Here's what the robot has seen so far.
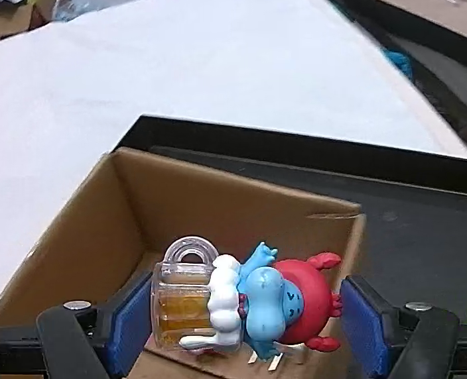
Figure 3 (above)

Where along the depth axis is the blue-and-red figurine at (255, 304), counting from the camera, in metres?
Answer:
0.125 metres.
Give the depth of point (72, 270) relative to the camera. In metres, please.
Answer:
0.268 metres.
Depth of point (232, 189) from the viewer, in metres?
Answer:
0.262 metres.
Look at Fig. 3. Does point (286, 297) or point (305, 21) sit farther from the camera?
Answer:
Point (305, 21).
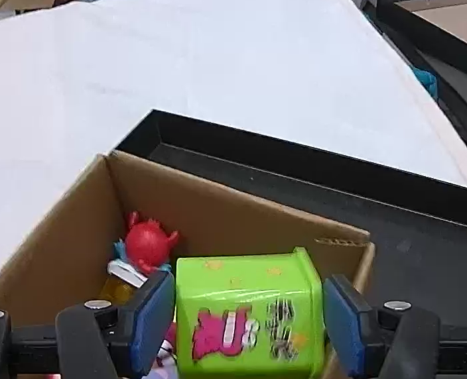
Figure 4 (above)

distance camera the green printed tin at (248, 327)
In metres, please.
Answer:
0.130 metres.
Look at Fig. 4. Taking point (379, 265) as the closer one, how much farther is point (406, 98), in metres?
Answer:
0.127 metres.
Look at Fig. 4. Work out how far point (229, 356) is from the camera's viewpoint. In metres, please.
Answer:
0.129 metres.
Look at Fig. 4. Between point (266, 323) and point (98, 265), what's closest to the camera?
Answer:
Point (266, 323).
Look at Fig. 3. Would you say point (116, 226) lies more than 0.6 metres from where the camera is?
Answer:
No.
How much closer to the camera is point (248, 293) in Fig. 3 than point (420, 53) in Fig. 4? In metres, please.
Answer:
0.420 metres.
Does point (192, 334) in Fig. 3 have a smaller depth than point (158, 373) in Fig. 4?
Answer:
Yes.
